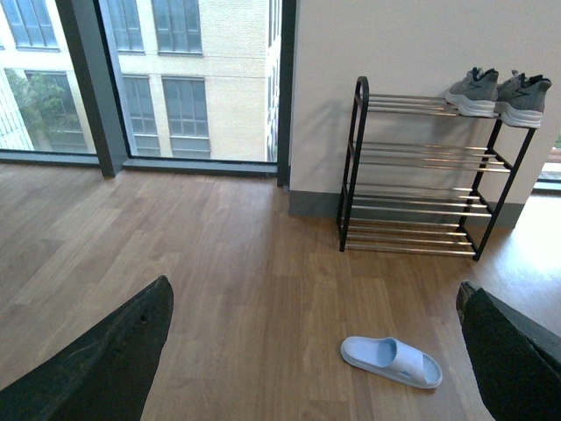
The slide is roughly 8.1 cm across.
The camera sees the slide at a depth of 74.7 cm.
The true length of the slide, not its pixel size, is 21.6 cm.
